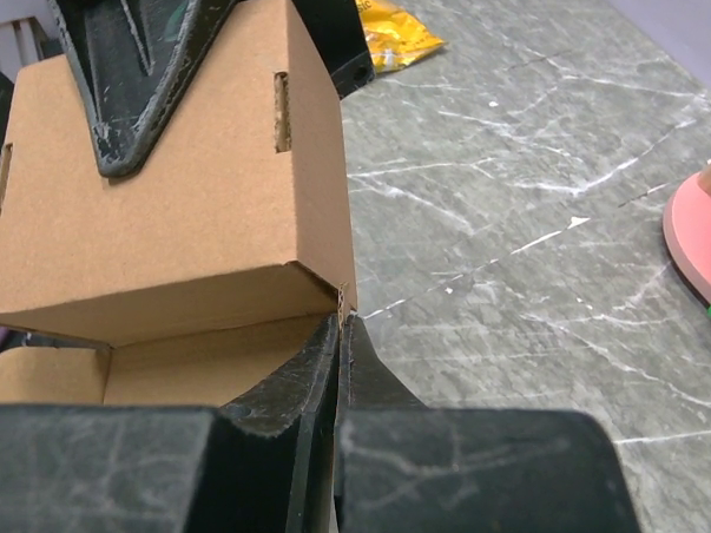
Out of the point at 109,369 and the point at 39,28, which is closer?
the point at 109,369

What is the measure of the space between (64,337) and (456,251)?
0.346 m

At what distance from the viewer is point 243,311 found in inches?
6.32

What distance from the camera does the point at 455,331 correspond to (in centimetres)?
40.6

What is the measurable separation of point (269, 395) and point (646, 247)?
0.485 m

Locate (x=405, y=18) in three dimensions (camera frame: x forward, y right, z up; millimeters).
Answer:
(584, 62, 313)

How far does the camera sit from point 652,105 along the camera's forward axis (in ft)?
1.829

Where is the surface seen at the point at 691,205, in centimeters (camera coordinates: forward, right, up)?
(44.8, 32.9, 5.9)

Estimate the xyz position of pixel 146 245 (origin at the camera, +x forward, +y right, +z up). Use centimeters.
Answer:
(13.7, -6.2, 0.6)

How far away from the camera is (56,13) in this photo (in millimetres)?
156

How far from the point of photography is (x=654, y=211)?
1.572ft

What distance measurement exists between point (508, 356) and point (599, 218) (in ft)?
0.618

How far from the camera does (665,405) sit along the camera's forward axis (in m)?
0.381

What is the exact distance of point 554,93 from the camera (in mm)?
561

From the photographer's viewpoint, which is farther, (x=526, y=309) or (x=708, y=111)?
(x=708, y=111)

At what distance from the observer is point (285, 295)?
14.9cm

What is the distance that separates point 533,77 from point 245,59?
52.1 cm

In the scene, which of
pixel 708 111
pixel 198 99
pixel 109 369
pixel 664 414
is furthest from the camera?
pixel 708 111

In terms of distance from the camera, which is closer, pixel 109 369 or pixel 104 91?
pixel 104 91

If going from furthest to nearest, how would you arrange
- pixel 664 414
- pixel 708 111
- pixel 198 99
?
pixel 708 111 > pixel 664 414 > pixel 198 99

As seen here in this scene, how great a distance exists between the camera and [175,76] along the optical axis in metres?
0.149

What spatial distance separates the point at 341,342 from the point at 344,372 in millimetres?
22
